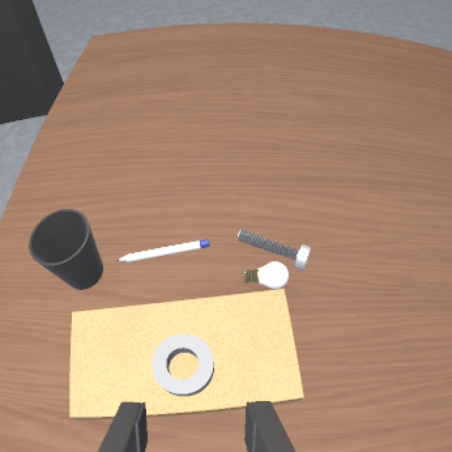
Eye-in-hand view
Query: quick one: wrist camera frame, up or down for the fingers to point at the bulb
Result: Up.
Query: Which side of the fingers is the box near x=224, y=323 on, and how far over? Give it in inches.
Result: Right: 1.2 in.
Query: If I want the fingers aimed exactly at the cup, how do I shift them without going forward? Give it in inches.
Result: Left: 6.6 in, up: 3.5 in.
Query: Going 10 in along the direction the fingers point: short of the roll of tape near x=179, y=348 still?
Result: No.
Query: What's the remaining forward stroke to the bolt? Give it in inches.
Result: 11.1 in.
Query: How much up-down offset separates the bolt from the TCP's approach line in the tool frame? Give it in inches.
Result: Up: 3.2 in.
